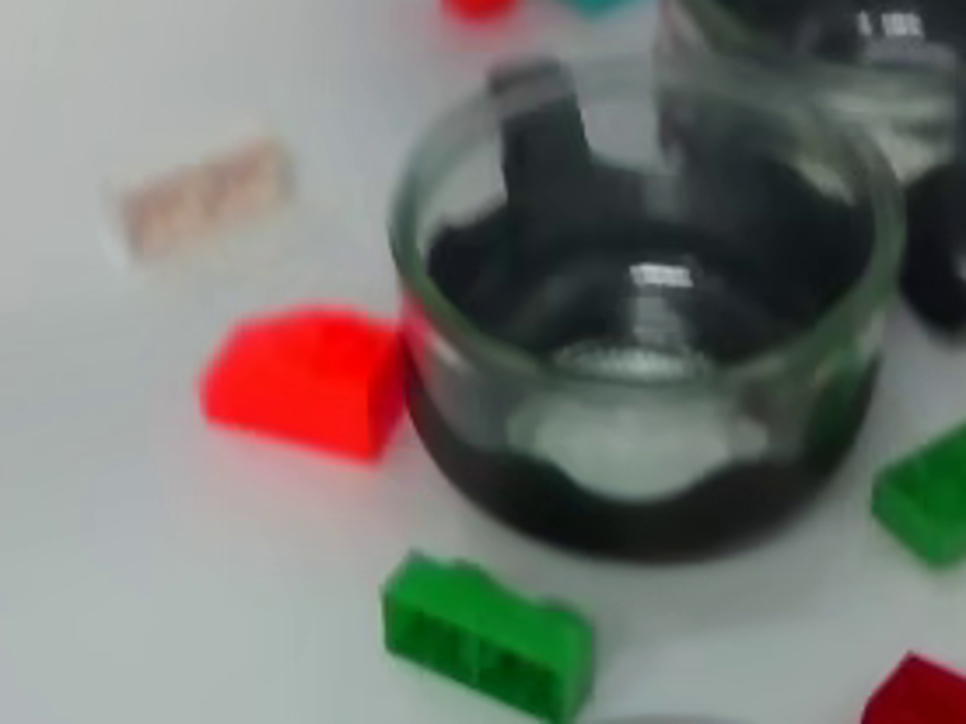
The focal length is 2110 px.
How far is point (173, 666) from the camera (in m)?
0.329
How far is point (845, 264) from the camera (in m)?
0.328
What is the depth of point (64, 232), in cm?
39.5
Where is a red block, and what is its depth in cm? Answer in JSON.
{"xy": [309, 379], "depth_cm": 34.5}
